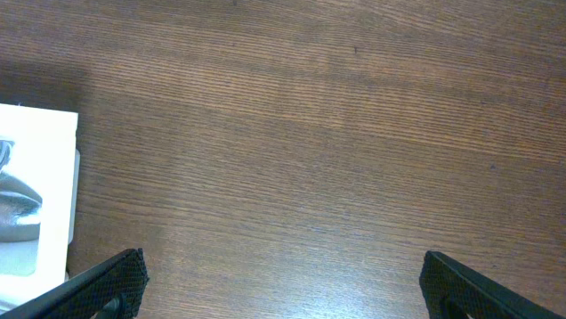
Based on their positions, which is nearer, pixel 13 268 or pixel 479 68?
pixel 13 268

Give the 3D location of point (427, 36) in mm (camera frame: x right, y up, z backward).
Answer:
(127, 109, -253)

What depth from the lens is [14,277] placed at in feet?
0.626

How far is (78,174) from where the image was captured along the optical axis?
9.42 inches

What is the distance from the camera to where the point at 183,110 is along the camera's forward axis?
0.798ft

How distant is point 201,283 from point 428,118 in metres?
0.243

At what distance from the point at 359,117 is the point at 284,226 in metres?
0.114

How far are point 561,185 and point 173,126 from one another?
0.346 m

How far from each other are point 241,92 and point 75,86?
140 mm

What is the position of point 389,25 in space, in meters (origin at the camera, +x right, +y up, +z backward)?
(0.093, 0.117, -0.251)

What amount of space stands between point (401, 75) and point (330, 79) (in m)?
0.063

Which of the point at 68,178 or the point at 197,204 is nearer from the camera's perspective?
the point at 68,178

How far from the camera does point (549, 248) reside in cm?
25.9

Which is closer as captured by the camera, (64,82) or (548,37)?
(64,82)

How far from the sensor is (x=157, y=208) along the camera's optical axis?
24.3cm

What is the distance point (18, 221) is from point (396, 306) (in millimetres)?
327

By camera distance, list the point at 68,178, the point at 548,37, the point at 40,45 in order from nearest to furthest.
the point at 68,178
the point at 40,45
the point at 548,37

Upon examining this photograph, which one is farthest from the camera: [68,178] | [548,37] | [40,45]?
[548,37]

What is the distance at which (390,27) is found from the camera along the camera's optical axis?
251 mm

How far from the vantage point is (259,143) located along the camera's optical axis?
0.246 m

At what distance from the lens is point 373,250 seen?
252 millimetres

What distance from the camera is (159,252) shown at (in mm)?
243

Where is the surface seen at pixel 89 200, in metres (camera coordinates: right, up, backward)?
(-0.163, -0.034, -0.240)
